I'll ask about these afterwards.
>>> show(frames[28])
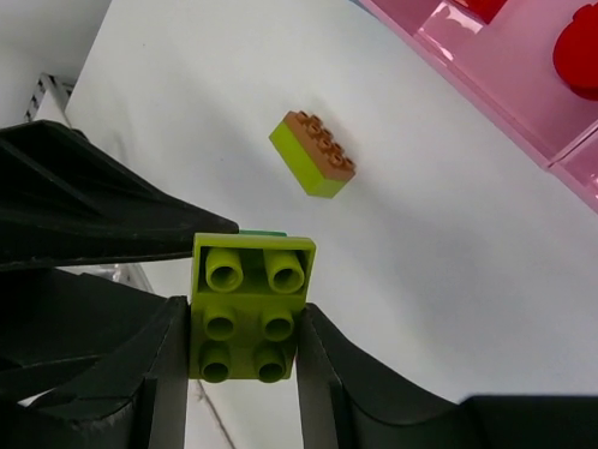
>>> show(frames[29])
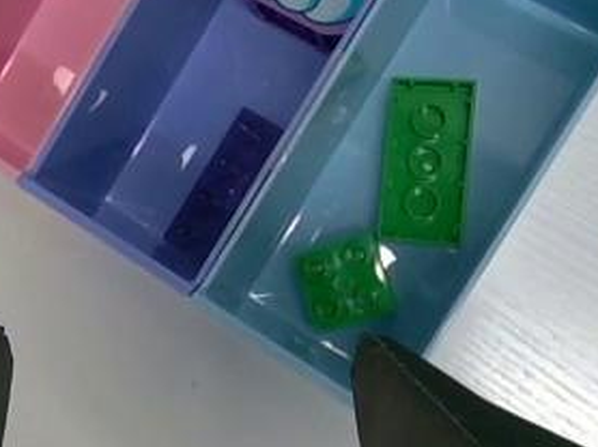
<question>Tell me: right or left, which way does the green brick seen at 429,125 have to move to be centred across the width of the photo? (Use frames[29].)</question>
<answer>left</answer>
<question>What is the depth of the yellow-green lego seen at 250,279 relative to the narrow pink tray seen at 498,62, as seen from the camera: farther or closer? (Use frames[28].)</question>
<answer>closer</answer>
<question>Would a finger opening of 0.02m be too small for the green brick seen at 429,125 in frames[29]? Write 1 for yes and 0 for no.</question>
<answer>1</answer>
